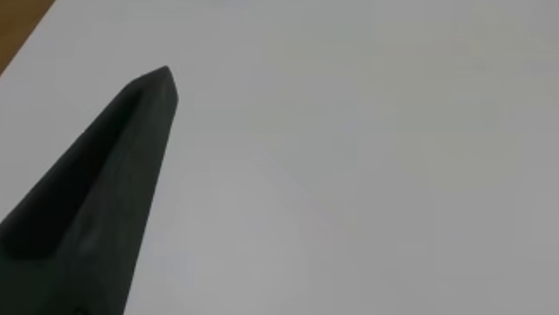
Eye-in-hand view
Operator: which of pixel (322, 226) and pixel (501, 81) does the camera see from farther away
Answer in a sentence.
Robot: Measured from the camera, the farther of pixel (322, 226) and pixel (501, 81) is pixel (501, 81).
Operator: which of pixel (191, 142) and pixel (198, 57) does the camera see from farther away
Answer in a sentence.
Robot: Measured from the camera, the farther of pixel (191, 142) and pixel (198, 57) is pixel (198, 57).
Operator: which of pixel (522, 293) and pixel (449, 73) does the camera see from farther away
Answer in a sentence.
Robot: Measured from the camera, the farther of pixel (522, 293) and pixel (449, 73) is pixel (449, 73).
